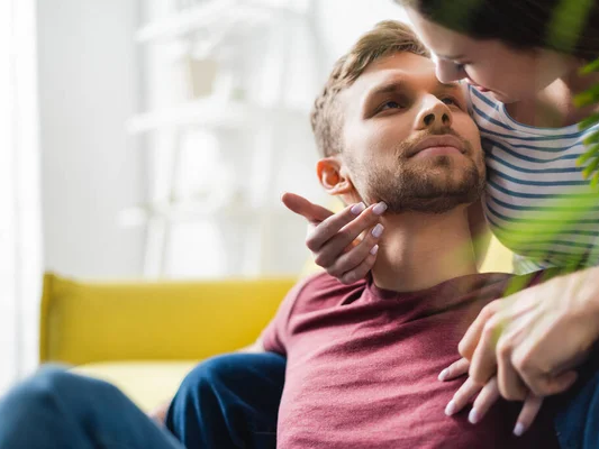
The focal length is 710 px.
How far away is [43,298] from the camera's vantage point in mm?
1694

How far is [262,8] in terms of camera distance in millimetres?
2643

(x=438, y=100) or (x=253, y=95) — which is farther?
(x=253, y=95)

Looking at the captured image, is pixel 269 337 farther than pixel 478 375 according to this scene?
Yes

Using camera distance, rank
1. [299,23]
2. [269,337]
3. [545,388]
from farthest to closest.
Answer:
[299,23] > [269,337] > [545,388]

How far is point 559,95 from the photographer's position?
0.85 m

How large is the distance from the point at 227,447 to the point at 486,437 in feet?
1.41

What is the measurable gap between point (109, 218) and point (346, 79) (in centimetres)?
243

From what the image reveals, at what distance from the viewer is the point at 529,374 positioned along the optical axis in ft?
2.10

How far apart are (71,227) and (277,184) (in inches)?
37.7

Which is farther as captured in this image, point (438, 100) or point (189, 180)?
point (189, 180)

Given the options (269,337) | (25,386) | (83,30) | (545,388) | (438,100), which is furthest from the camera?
(83,30)

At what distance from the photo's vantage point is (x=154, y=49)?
11.1ft

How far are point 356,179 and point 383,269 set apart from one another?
14 cm

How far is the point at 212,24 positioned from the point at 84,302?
1.51m

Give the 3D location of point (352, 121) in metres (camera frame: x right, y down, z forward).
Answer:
(0.08, -0.15, 1.01)

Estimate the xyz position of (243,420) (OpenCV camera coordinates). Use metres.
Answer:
(-0.08, 0.29, 1.04)

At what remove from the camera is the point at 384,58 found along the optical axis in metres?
1.01

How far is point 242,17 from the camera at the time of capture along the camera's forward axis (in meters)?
2.77

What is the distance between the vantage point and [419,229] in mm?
955

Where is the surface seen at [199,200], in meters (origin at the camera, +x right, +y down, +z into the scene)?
(-0.40, -0.10, 2.87)

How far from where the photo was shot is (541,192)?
922mm

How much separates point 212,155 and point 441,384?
2.43 metres
